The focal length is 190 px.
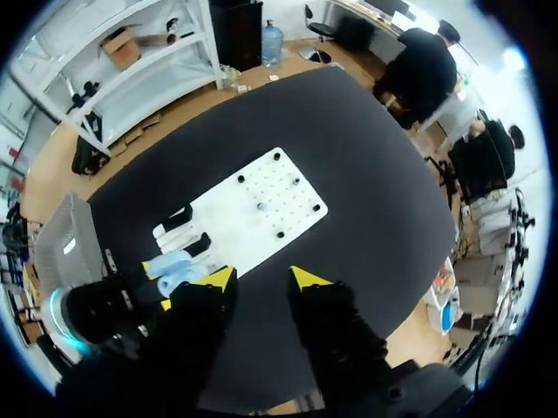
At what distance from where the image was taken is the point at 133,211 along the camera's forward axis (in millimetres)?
311

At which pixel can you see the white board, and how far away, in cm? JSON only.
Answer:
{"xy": [253, 209], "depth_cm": 32.1}

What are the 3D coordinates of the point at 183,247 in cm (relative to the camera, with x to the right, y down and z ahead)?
(-15.0, 7.9, 29.7)

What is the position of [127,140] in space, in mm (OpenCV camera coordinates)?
(-1146, -511, 1118)

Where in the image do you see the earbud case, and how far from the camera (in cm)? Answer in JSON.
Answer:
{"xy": [175, 268], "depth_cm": 14.7}

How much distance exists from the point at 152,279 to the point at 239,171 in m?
0.24

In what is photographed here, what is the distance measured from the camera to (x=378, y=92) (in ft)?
4.24

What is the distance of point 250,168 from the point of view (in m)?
0.34

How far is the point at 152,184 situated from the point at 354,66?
224.7 cm

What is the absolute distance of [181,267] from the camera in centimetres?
14.8

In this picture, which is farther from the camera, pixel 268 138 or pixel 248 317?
pixel 268 138

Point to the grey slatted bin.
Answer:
(64,236)

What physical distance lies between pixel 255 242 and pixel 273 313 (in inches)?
5.28

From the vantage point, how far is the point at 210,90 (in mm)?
1302

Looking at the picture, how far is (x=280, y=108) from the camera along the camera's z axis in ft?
1.27

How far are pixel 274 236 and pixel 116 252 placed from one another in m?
0.34

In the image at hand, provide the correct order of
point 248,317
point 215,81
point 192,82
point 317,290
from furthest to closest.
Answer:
1. point 215,81
2. point 192,82
3. point 248,317
4. point 317,290

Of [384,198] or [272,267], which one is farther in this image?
[384,198]

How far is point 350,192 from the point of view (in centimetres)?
34.5

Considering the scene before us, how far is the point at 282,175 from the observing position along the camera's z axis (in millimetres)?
339
